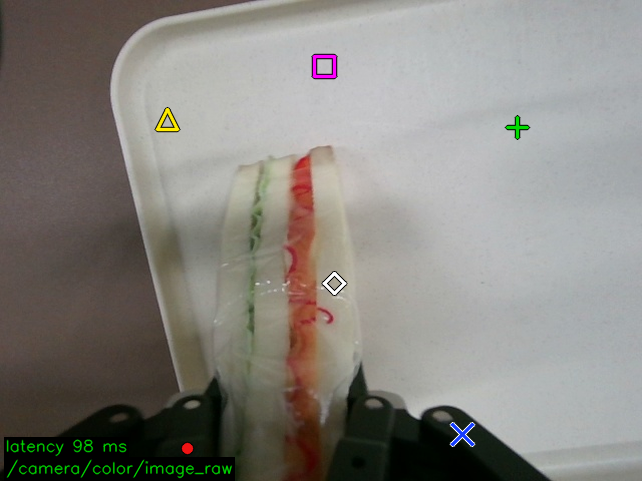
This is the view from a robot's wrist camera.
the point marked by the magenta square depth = 18 cm
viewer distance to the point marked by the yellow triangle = 19 cm
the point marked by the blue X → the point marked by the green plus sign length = 15 cm
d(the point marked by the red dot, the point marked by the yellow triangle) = 15 cm
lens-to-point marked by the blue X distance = 10 cm
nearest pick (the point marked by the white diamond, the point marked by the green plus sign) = the point marked by the white diamond
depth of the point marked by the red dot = 9 cm
